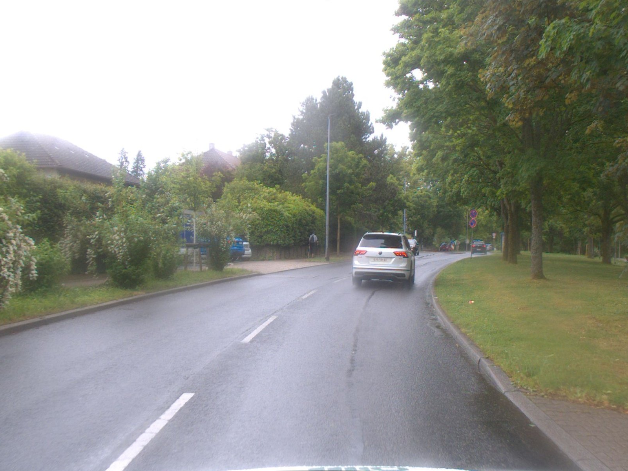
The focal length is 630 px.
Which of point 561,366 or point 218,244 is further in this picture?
point 218,244

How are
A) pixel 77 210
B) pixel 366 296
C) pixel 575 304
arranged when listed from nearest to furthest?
pixel 575 304 → pixel 366 296 → pixel 77 210

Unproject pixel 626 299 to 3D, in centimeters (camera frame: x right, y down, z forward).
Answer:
(685, 133, 1377)

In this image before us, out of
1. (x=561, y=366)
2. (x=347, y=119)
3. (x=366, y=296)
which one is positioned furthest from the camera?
(x=347, y=119)

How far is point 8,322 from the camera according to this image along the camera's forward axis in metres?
9.53

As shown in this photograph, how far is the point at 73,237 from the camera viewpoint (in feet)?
50.6

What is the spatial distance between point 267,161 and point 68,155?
52.8 feet

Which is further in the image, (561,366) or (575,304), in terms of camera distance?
(575,304)

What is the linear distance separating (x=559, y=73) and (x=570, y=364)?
4920mm

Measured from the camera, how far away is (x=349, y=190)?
135 ft

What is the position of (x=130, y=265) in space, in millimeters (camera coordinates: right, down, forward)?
(-4178, 641, 14538)

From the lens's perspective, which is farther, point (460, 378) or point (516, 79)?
point (516, 79)

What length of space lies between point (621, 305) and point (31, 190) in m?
14.3

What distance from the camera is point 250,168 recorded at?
53.1 m

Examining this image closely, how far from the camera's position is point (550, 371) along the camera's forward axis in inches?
263

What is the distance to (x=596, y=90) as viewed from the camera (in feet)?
31.8

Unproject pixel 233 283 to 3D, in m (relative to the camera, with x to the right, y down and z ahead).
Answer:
(-2.48, 1.41, 19.55)

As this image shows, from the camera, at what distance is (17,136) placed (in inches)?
1792

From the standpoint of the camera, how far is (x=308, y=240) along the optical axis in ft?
146

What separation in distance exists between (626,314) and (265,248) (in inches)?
1131

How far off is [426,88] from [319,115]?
31.5 meters

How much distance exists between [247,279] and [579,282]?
412 inches

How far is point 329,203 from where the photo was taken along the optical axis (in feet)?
138
